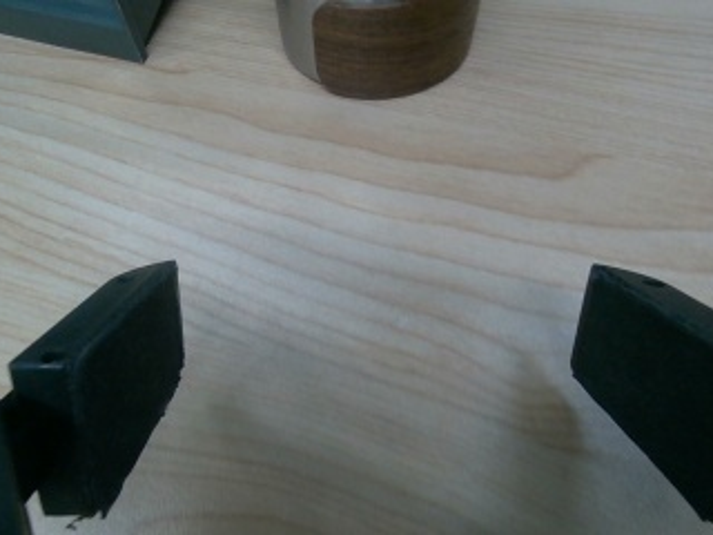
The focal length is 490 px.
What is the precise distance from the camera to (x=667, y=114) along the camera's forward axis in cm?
15.1

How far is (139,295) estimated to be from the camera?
7.4 cm

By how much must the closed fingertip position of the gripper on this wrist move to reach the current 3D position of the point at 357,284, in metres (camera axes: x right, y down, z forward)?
(-0.002, -0.002, 0.011)

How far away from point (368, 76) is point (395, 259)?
60 mm

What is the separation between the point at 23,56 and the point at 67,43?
0.71 inches

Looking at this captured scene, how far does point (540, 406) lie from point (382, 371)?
35mm

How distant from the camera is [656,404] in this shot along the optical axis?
0.246 ft

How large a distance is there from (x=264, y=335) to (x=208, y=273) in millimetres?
24

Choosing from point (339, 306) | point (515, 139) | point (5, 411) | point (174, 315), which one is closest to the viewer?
point (5, 411)

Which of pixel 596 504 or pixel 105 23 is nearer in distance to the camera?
pixel 596 504

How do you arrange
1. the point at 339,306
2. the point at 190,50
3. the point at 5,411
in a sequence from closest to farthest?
the point at 5,411, the point at 339,306, the point at 190,50

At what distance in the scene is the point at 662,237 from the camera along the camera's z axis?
0.425 ft

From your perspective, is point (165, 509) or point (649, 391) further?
point (165, 509)

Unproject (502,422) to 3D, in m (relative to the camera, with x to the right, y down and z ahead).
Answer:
(0.031, 0.034, 0.107)

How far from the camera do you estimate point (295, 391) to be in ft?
0.36

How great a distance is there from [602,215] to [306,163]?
8.3cm

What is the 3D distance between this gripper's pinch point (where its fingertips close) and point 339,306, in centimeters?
1.1

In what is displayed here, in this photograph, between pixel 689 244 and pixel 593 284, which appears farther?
pixel 689 244

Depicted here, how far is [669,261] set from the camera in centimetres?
12.6

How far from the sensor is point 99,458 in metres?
0.06

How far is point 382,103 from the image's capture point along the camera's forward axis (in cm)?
15.6

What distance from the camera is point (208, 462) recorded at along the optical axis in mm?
103

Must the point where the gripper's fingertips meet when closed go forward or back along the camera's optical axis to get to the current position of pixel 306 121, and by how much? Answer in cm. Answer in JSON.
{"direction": "forward", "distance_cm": 3.9}

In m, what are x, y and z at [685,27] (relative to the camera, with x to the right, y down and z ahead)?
(0.113, -0.082, 0.172)

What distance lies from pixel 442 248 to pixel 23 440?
0.10 meters

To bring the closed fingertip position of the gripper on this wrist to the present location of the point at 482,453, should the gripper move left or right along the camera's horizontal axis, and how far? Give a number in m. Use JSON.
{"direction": "right", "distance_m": 0.024}

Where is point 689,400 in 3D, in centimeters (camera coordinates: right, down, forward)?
(4.6, 1.8, 6.9)
